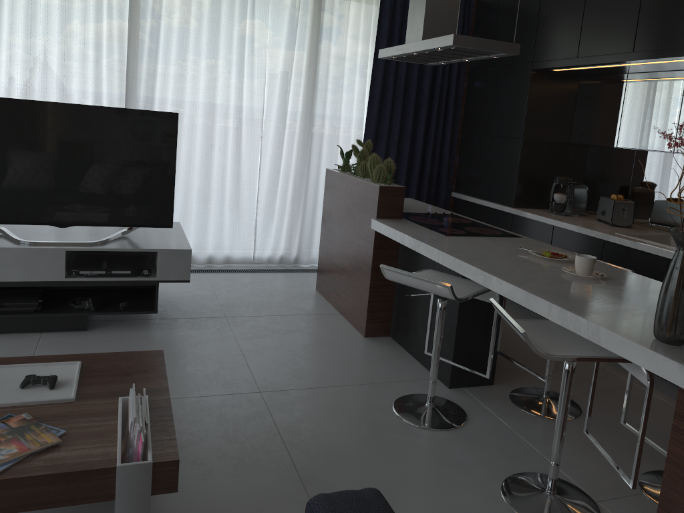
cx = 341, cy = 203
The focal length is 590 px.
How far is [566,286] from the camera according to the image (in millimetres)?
2326

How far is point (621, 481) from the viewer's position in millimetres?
2363

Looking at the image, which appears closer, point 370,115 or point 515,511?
point 515,511

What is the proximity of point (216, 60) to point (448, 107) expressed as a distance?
219cm

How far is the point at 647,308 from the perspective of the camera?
2.11 meters

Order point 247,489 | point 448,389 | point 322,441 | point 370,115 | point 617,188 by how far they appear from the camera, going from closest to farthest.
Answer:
1. point 247,489
2. point 322,441
3. point 448,389
4. point 617,188
5. point 370,115

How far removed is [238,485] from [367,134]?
3644mm

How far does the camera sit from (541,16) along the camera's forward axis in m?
4.56

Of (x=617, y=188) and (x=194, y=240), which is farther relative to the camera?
(x=194, y=240)

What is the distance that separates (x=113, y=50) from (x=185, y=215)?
4.64ft

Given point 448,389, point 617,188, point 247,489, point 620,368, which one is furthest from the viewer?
point 617,188

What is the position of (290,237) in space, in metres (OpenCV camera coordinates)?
(-0.46, 0.30, 5.28)

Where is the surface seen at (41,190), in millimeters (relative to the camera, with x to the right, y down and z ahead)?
(-1703, -78, 3340)

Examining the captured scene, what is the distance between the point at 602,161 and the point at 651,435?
2.58 metres

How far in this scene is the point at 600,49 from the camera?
397cm

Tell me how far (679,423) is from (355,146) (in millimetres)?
2738

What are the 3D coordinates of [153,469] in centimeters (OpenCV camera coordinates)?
(-52, 74, 164)

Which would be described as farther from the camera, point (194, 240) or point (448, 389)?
point (194, 240)

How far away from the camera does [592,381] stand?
7.62ft

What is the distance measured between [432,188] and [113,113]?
124 inches

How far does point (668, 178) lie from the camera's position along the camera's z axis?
4213 millimetres

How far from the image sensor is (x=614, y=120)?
14.6ft

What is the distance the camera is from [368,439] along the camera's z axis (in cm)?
251
